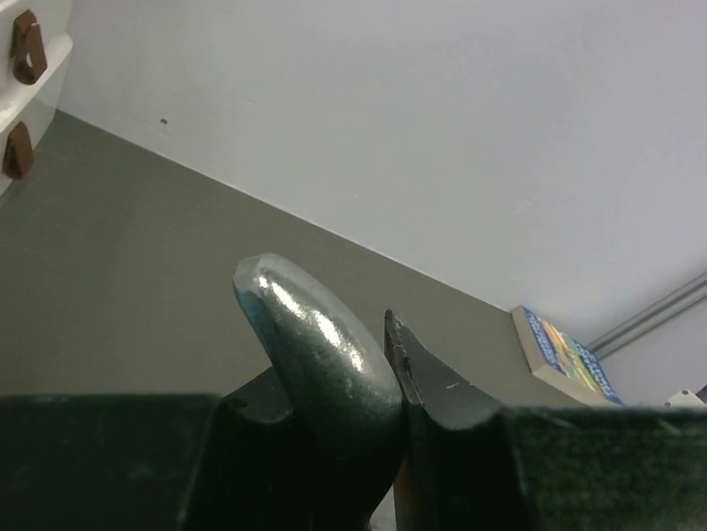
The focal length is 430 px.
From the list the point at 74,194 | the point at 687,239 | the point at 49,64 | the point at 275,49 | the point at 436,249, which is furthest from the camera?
the point at 687,239

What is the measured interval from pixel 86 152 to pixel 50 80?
83 mm

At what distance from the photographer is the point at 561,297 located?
2.421ft

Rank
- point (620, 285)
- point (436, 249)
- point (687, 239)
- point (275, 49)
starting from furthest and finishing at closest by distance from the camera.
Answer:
point (620, 285) > point (687, 239) > point (436, 249) > point (275, 49)

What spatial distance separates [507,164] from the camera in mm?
529

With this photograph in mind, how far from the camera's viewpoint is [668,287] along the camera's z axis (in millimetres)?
761

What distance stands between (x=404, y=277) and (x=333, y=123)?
24.0cm

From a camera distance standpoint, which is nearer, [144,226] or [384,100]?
[144,226]

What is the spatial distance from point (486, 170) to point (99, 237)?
422mm

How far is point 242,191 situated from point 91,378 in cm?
28.1

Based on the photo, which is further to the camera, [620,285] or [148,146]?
[620,285]

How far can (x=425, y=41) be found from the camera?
413 mm

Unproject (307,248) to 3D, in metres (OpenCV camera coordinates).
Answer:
(-0.061, -0.021, 0.510)

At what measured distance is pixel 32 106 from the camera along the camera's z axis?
1.001 ft

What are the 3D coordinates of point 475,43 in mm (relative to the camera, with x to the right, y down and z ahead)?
(114, -218, 420)

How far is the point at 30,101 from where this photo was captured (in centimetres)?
29.1

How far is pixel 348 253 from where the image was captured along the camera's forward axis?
0.56 metres

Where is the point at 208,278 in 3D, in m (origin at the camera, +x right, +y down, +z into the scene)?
(-0.136, 0.011, 0.388)

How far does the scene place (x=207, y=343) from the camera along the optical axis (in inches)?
13.53

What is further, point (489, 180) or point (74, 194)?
point (489, 180)

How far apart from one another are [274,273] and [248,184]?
461mm

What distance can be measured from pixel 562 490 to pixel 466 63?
467 mm

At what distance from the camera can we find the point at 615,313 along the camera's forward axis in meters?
0.80
